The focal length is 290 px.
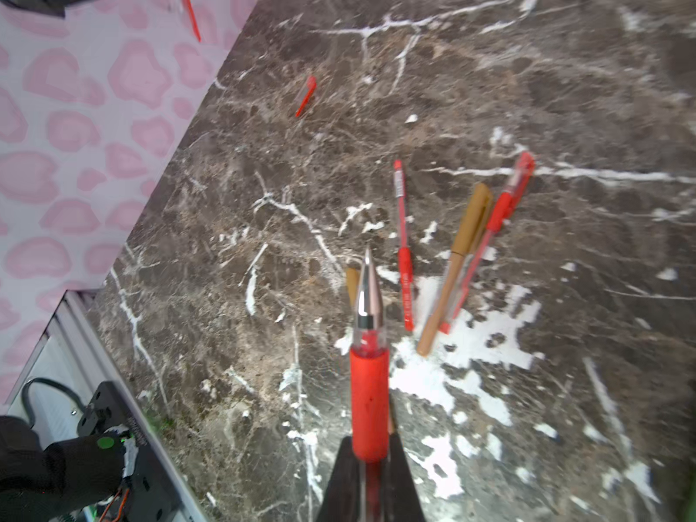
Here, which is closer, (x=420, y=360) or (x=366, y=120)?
(x=420, y=360)

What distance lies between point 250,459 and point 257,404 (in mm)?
45

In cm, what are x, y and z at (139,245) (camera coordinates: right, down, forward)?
(-31.3, -2.1, 46.5)

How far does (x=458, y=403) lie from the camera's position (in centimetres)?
21.1

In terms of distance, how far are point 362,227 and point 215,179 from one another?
0.248m

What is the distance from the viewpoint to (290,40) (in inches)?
16.52

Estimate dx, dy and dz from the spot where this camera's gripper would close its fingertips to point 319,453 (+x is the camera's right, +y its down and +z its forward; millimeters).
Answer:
(-29, 103, 158)

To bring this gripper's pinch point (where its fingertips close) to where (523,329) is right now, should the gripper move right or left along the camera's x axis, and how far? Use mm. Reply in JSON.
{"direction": "right", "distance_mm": 121}

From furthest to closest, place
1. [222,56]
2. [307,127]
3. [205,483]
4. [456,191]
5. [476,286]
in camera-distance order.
[222,56] > [307,127] > [205,483] > [456,191] > [476,286]

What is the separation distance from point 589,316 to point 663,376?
46 millimetres

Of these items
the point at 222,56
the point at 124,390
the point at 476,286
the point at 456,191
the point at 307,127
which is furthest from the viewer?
the point at 222,56

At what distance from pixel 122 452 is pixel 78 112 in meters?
0.443

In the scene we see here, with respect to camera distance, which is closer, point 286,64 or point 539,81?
point 539,81

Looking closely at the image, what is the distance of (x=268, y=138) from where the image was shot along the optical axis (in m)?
0.388

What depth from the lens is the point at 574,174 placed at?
0.692ft

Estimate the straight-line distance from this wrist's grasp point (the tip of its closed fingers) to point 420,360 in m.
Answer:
0.149

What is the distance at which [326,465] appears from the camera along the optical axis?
0.807 ft

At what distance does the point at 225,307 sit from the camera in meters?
0.348

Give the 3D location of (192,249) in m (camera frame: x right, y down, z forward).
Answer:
(-0.205, -0.014, 0.404)

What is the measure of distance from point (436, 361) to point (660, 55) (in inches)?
10.73

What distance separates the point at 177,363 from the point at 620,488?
412mm

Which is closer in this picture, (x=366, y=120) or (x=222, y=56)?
(x=366, y=120)

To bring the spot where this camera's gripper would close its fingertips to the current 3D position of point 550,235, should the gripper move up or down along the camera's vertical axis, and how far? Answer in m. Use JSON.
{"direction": "up", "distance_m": 0.069}

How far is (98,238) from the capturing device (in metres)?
0.533

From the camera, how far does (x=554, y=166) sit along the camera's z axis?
0.718ft

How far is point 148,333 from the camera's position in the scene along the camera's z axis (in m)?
0.401

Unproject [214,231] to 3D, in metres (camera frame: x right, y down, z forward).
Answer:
(-0.171, -0.035, 0.392)
